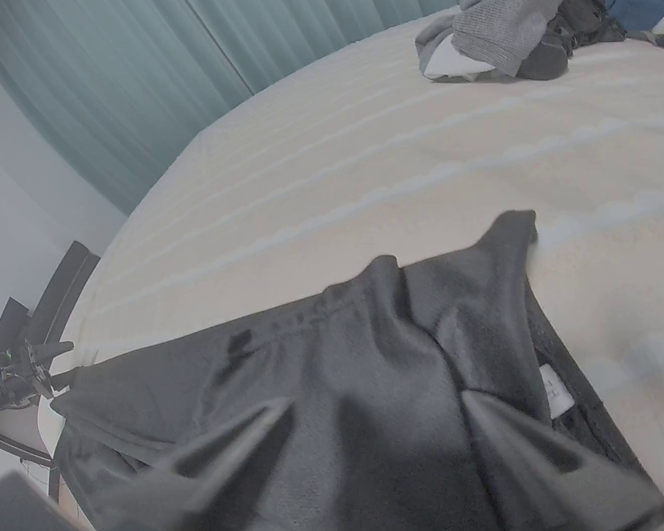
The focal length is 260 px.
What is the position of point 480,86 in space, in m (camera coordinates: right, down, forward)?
(0.158, -0.200, 0.224)

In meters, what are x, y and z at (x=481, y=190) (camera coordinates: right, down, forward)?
(0.095, -0.049, 0.149)

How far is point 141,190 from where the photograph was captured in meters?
2.048

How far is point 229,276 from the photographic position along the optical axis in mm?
238

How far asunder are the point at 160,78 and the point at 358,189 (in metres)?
1.877

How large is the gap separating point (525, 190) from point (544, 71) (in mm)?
191

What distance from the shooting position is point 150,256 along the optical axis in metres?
0.418

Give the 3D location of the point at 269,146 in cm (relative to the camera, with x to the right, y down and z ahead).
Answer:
(-10.7, -19.5, 41.1)

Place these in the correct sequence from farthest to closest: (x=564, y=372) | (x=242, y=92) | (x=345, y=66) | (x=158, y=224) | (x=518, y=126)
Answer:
(x=242, y=92) > (x=345, y=66) > (x=158, y=224) > (x=518, y=126) > (x=564, y=372)

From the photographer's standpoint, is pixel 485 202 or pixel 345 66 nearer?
pixel 485 202

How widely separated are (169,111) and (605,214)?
6.868 feet

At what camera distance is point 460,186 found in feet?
0.524

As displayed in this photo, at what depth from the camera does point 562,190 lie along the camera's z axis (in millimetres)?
118

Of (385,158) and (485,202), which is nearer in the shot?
(485,202)

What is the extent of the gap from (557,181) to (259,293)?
0.728ft

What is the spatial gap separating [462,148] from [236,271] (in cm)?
22.0

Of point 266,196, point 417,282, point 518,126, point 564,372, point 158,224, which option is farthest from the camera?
point 158,224

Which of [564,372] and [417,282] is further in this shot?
[417,282]

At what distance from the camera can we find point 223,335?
0.607 ft

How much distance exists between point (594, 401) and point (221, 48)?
1.800 m

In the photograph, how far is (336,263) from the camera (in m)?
0.176

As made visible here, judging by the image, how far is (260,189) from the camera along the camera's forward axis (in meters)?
0.315

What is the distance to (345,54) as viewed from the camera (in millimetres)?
731
